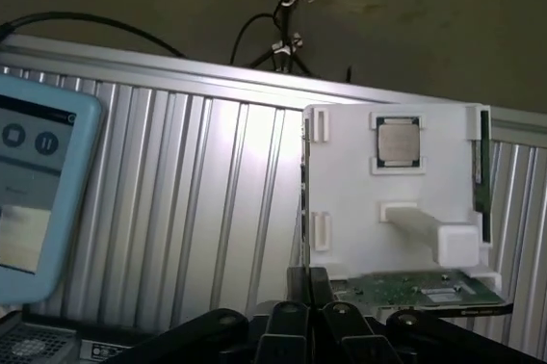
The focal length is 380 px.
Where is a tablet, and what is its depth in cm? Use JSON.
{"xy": [35, 130], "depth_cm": 37.6}
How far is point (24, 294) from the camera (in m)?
0.37
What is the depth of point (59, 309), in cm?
40.1
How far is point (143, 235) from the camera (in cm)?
40.5
